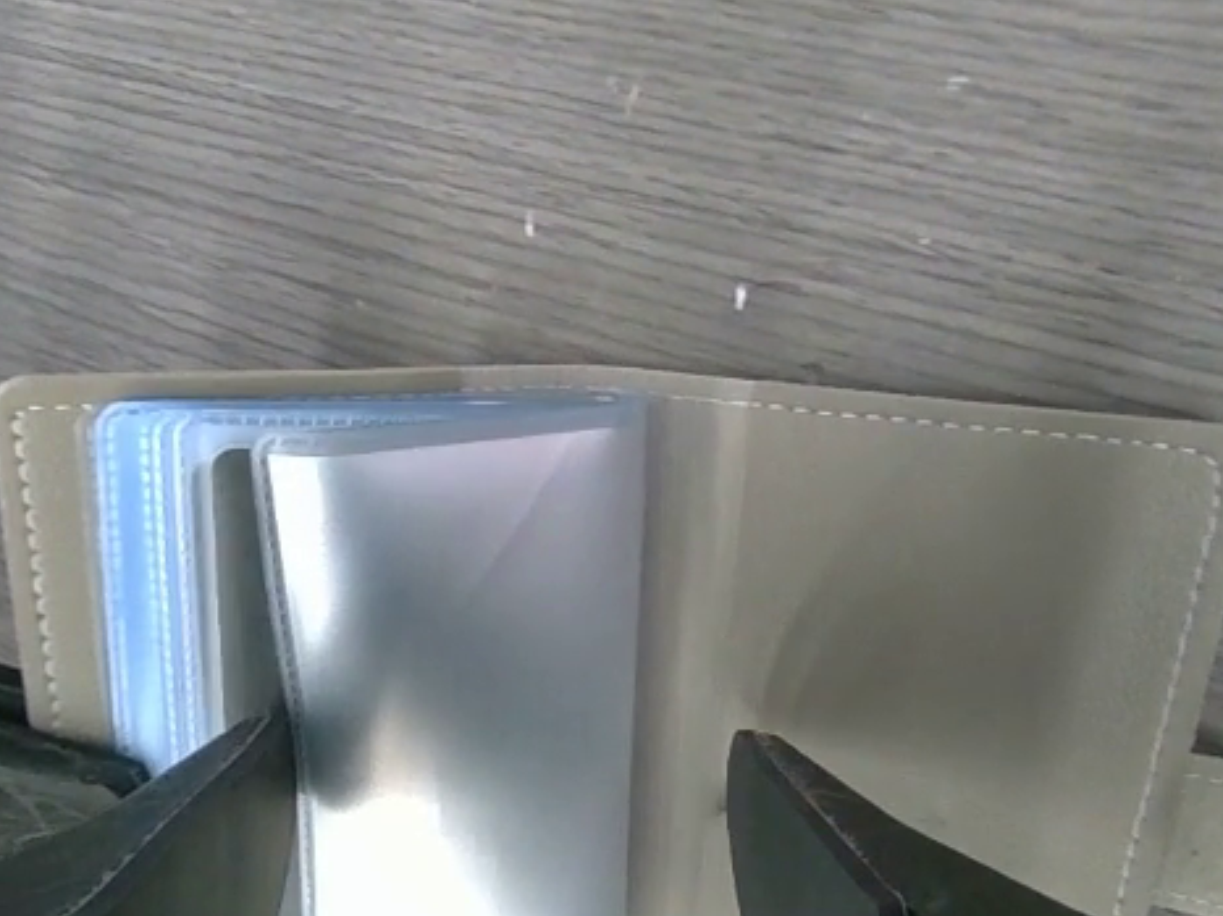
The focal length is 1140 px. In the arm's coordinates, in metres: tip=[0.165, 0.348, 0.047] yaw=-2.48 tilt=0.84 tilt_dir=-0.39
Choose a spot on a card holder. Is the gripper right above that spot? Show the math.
Card holder: at (938, 570)
Going straight down, the gripper lands at: (500, 757)
Offset right in the picture ≈ 0.048 m
Offset up in the picture ≈ 0.024 m
Picture right, in the arm's axes = (cos(yaw), sin(yaw)) = (cos(-2.48), sin(-2.48)) = (-0.789, -0.614)
Picture up, in the arm's axes = (-sin(yaw), cos(yaw)) = (0.614, -0.789)
Move = offset right * picture right + offset up * picture up = 0.048 * (-0.789, -0.614) + 0.024 * (0.614, -0.789) = (-0.023, -0.048) m
New position = tip + move = (0.165, 0.348) + (-0.023, -0.048) = (0.142, 0.300) m
Length of the move = sqrt((-0.023)^2 + (-0.048)^2) = 0.053 m
Lined up (within 0.02 m)? 0.053 >= 0.02, so no
